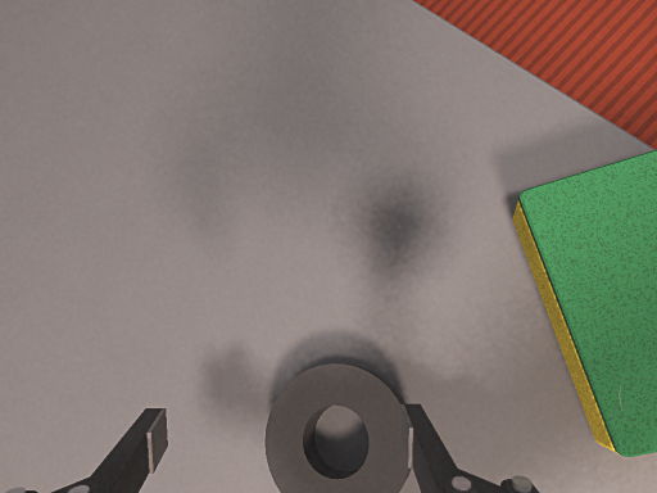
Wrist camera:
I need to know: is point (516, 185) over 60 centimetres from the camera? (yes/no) No
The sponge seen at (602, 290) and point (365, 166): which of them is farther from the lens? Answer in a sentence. Ranking the sponge seen at (602, 290) and point (365, 166) by depth, the farther comes out as point (365, 166).
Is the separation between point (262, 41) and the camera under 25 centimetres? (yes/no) No
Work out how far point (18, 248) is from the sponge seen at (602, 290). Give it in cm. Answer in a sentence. The segment joining point (18, 248) and the sponge seen at (602, 290) has a length of 35 centimetres.
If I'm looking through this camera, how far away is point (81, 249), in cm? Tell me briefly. The distance from the camera to point (81, 249) is 31 centimetres.
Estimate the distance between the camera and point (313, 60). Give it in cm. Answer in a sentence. From the look of it, point (313, 60) is 30 centimetres from the camera.
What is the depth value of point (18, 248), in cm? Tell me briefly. Looking through the camera, point (18, 248) is about 33 centimetres away.
